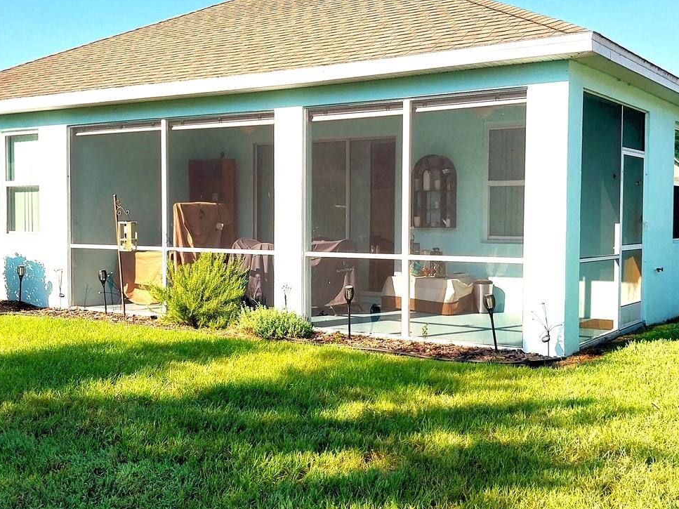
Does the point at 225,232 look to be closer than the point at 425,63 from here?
No

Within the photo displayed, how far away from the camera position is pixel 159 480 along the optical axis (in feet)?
11.9

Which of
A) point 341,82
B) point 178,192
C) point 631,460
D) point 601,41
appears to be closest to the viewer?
point 631,460

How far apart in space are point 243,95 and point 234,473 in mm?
5618

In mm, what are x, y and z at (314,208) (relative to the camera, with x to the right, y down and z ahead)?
(-369, -686, 10953)

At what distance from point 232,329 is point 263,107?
2.51 m

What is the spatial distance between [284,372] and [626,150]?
16.3 feet

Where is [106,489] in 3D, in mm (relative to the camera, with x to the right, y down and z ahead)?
(-1123, 1132, 3517)

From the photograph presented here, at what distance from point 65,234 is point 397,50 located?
17.1ft

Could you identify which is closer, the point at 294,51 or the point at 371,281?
the point at 294,51

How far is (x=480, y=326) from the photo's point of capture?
862 centimetres

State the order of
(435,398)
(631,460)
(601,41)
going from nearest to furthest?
1. (631,460)
2. (435,398)
3. (601,41)

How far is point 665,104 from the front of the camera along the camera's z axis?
367 inches

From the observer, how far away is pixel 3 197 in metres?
10.3

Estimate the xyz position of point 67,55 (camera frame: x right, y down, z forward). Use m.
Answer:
(-4.28, -3.13, 11.51)

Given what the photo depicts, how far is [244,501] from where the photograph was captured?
3396mm

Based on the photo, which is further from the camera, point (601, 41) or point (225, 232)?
point (225, 232)

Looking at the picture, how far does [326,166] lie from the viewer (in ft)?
37.2

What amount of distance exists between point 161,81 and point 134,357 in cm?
399

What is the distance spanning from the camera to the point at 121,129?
9499mm

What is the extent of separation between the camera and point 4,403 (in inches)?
185

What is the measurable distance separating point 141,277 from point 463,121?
15.9ft

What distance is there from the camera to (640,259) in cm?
894
